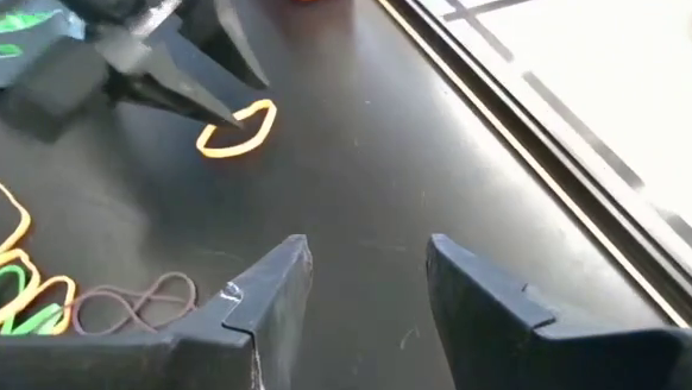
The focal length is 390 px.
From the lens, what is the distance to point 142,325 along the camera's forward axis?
230 mm

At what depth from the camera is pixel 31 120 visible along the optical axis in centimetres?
29.8

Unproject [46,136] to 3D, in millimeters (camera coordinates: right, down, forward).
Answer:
(-231, -45, 293)

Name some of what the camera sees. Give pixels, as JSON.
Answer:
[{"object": "orange band", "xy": [240, 131]}]

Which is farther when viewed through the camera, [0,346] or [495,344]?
[495,344]

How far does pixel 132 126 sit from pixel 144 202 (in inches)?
2.87

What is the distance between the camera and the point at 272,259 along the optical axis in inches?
3.47

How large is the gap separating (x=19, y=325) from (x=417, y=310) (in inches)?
9.50

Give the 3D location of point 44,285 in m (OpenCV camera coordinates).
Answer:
(-0.185, 0.056, 0.233)

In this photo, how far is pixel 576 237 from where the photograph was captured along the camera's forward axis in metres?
0.299

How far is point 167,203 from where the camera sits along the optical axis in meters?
0.275

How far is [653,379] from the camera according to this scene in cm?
4.1

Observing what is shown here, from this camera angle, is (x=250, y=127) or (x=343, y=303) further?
(x=250, y=127)

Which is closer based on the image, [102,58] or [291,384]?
[102,58]

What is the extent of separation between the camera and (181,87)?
0.230 metres

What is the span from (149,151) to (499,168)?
280 millimetres

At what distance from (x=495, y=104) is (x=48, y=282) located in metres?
0.365

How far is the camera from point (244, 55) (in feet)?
0.867
